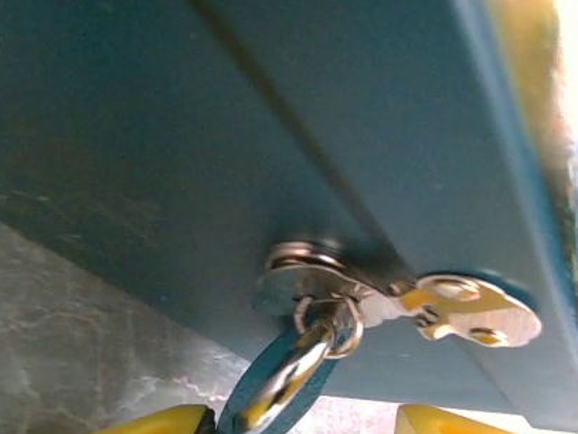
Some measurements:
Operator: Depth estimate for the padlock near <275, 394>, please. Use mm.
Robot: That's 79 mm.
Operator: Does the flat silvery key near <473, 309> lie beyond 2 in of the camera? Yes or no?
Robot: Yes
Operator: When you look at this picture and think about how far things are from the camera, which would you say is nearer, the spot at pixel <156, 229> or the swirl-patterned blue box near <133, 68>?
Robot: It looks like the swirl-patterned blue box near <133, 68> is nearer.
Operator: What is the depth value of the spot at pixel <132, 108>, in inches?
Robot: 2.1 in.
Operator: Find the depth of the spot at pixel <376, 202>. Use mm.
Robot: Maybe 58 mm.
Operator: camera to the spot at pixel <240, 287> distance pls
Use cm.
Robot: Looks like 8.8 cm.
